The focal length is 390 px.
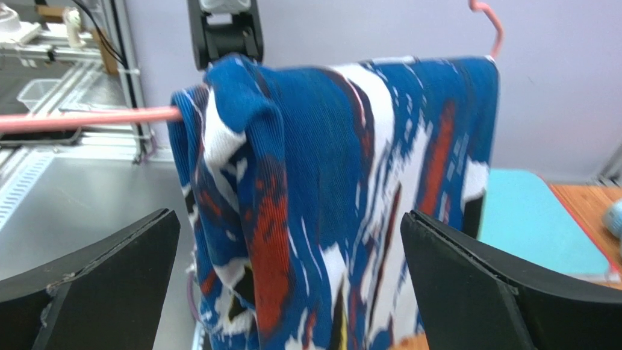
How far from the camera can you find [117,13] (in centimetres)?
60.7

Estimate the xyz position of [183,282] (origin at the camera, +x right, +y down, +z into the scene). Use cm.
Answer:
(-18.7, 15.7, 55.6)

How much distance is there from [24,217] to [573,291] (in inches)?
29.76

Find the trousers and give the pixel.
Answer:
(333, 205)

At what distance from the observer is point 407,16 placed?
0.67m

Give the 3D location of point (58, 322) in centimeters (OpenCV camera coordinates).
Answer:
(-5.0, 2.9, 7.3)

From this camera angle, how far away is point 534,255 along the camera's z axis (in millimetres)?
644

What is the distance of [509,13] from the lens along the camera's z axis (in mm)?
678

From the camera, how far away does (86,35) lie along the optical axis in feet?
3.53

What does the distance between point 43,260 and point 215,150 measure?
571 millimetres

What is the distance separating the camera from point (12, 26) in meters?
1.04

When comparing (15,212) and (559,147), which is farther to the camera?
(559,147)

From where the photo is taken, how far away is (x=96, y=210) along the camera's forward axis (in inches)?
25.35

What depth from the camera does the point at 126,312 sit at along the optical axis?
0.339 ft

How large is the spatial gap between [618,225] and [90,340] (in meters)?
0.82

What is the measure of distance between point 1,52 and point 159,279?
4.140ft

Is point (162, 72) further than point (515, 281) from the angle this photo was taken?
Yes

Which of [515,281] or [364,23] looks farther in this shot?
[364,23]
